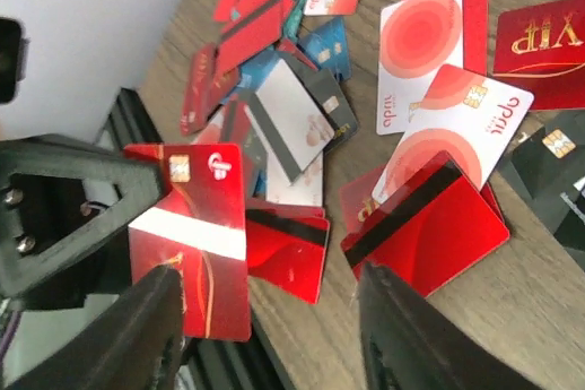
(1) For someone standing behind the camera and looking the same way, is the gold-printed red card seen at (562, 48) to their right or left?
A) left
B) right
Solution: B
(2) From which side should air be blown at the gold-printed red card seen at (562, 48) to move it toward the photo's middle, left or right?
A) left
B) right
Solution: B
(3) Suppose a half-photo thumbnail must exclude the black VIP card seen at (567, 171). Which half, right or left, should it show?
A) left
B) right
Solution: A
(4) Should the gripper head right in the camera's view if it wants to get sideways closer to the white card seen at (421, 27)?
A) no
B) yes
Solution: B
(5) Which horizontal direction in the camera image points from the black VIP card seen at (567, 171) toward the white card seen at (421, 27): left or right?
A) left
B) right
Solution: A
